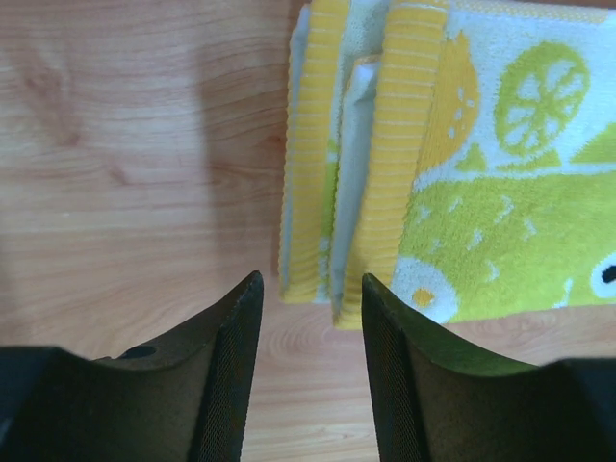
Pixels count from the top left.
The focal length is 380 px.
You're trying to reach the towel at x=488, y=211. Move left or right?
(a) right
(b) left
a
What is the projected distance from the fingertips to the towel at x=488, y=211 along the approach direction?
(a) 5.0 cm
(b) 2.1 cm
(c) 3.2 cm
(d) 7.8 cm
b
